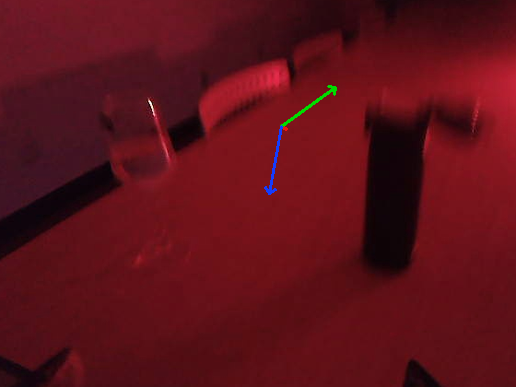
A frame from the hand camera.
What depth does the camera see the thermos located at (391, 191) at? 46.6 centimetres
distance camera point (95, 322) 50.3 centimetres
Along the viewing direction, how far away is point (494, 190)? 62.8 centimetres
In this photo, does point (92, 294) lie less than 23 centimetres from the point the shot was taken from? no
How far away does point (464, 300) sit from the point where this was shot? 44.5 centimetres
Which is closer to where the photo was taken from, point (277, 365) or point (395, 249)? point (277, 365)
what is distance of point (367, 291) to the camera 47.7 centimetres
